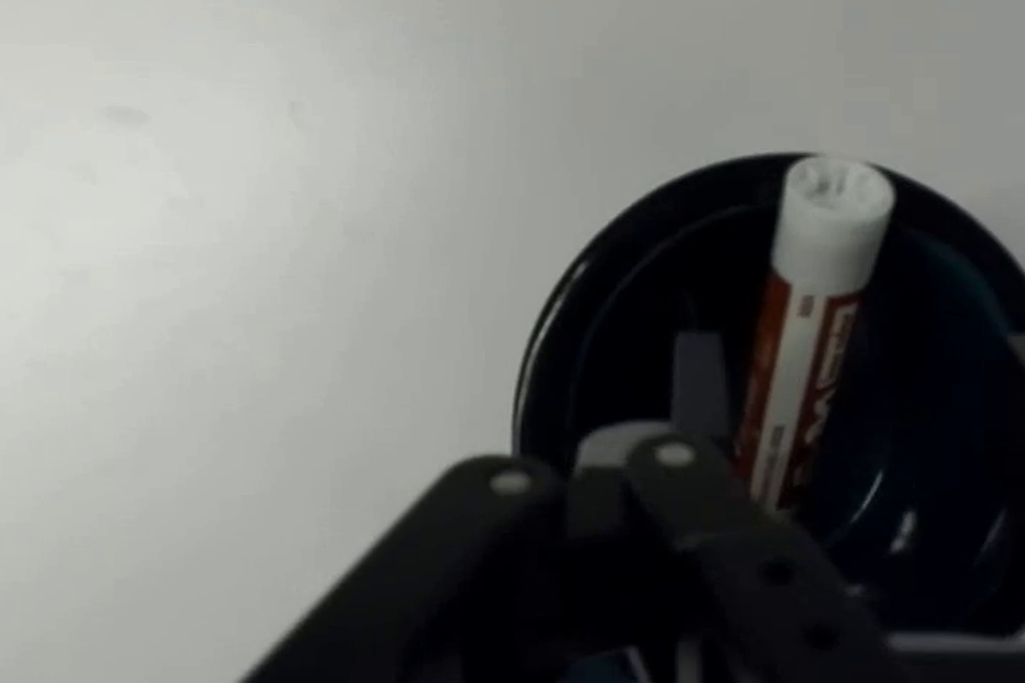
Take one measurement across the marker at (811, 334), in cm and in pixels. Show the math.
Real size ≈ 1.6 cm
Endpoints: (760, 324), (848, 342)
Apparent size = √((848 − 760)² + (342 − 324)²) = 90 px
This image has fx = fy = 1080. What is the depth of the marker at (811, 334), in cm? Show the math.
Depth = focal length × real size ÷ apparent size = 1080 × 1.6 ÷ 90 = 19.2 cm
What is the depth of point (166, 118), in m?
0.274
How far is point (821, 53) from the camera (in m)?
0.288
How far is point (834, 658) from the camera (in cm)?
8.5
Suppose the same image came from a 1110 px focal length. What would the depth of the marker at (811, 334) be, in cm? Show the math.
Depth = focal length × real size ÷ apparent size = 1110 × 1.6 ÷ 90 = 19.7 cm
